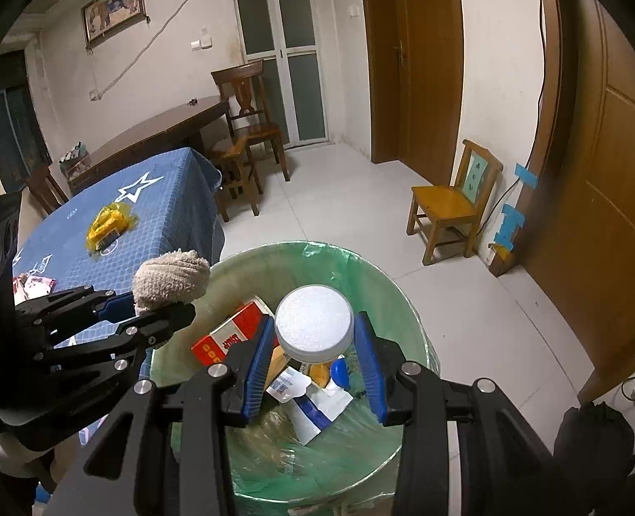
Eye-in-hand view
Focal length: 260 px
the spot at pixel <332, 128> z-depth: 2222 millimeters.
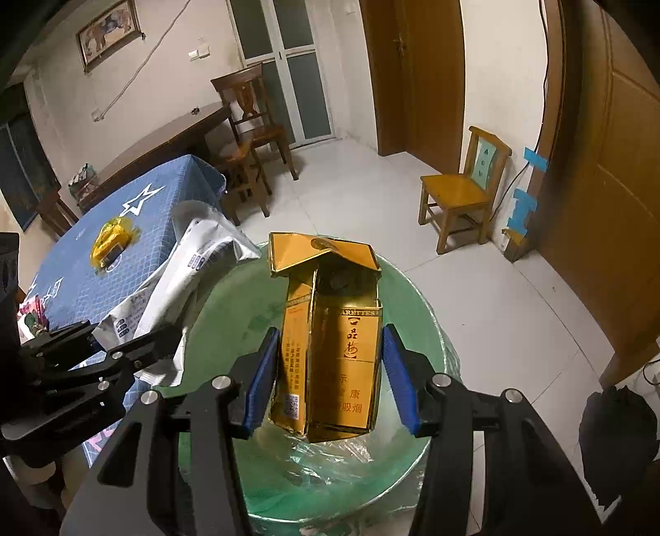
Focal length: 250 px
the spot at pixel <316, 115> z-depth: 2034 millimeters.
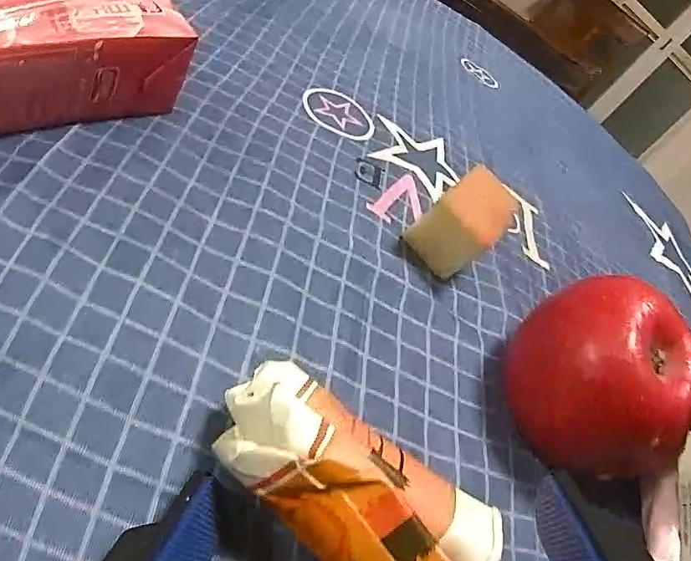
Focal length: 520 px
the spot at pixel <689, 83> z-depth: 1835 millimeters.
